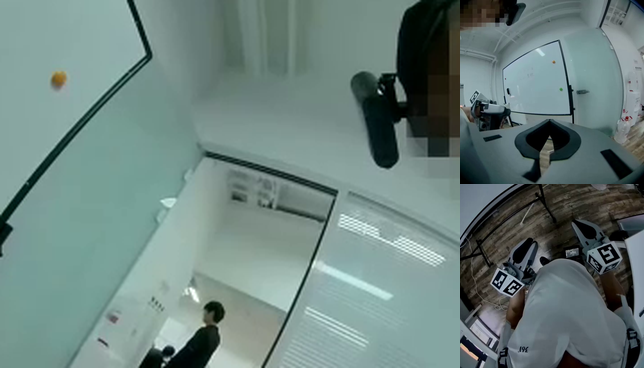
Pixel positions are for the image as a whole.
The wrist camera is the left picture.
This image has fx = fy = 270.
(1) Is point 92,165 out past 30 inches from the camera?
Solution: yes
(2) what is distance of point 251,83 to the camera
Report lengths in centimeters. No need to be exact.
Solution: 228
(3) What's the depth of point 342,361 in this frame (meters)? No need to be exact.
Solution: 1.08
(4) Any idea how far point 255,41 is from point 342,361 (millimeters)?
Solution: 2158
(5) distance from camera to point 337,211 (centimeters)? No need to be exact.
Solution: 152
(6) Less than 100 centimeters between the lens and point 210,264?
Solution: no
